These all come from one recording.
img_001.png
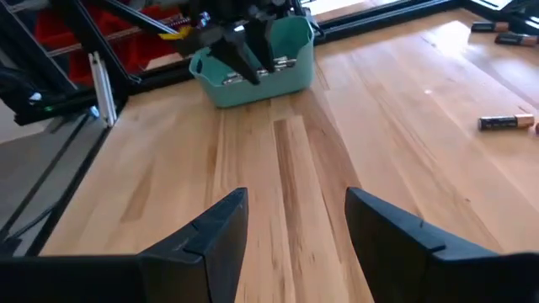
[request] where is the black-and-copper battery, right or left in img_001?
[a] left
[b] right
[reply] b
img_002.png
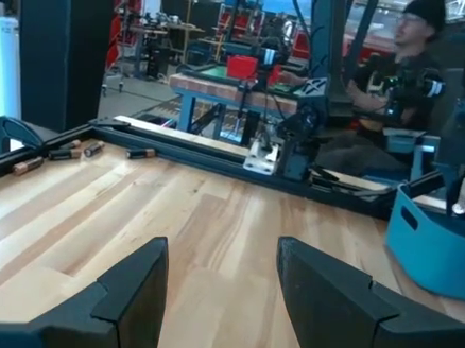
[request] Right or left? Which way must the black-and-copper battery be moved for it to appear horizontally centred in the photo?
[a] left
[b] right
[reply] b
